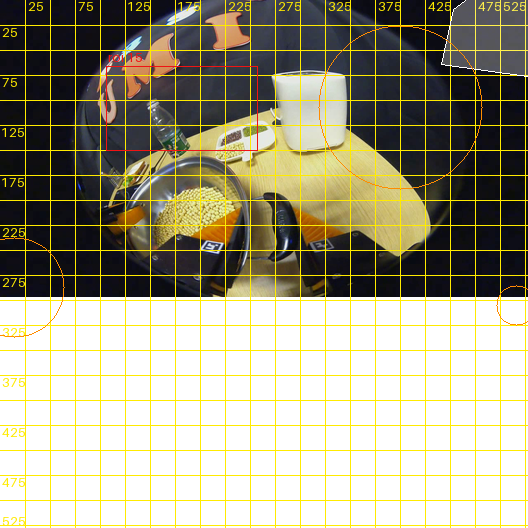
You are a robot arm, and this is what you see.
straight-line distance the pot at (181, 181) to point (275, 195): 0.192 metres.
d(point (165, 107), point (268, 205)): 0.610 metres.
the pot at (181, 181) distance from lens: 0.216 metres.
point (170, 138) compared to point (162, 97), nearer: Point (170, 138).
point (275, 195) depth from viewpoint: 0.139 metres.
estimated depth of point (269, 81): 0.481 metres.
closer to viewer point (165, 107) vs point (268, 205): Point (268, 205).
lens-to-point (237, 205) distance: 0.161 metres.
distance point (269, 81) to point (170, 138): 0.450 metres.
